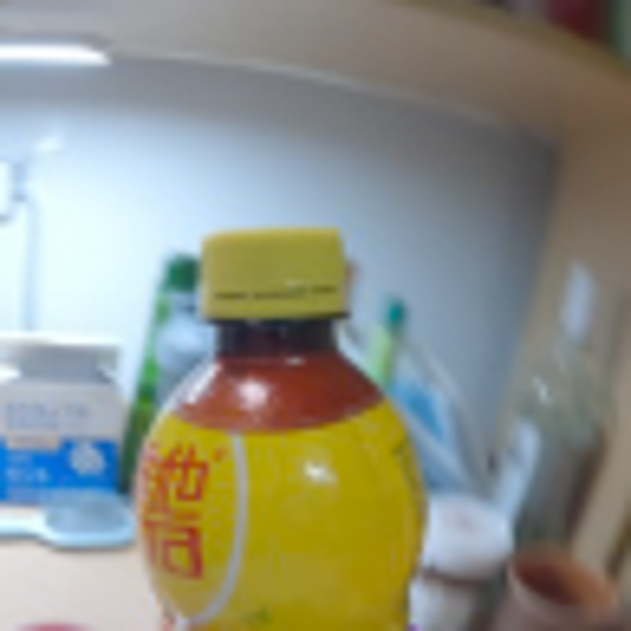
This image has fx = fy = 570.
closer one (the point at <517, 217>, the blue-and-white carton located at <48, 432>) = blue-and-white carton located at <48, 432>
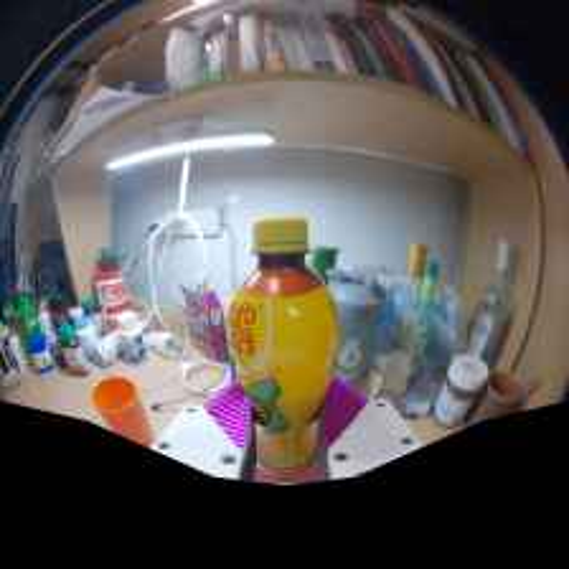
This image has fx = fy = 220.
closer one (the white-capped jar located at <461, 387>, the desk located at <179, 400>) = white-capped jar
